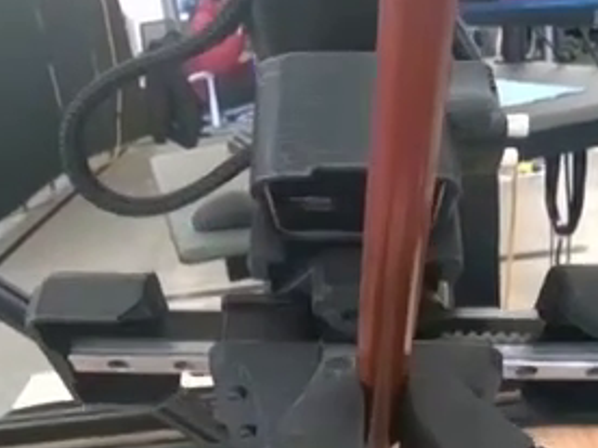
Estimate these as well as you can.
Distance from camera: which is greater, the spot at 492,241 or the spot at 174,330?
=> the spot at 492,241
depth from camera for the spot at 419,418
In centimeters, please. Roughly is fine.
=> approx. 9 cm
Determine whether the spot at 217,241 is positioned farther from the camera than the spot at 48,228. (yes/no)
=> no
